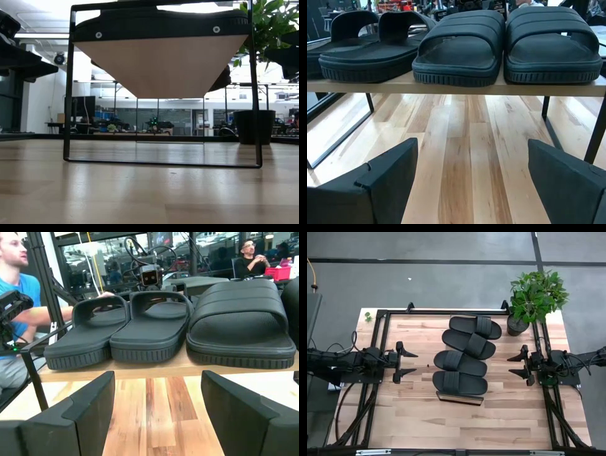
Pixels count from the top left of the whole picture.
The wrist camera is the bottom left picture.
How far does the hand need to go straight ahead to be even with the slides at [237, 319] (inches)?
5.5
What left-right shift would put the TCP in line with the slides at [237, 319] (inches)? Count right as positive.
+4.1
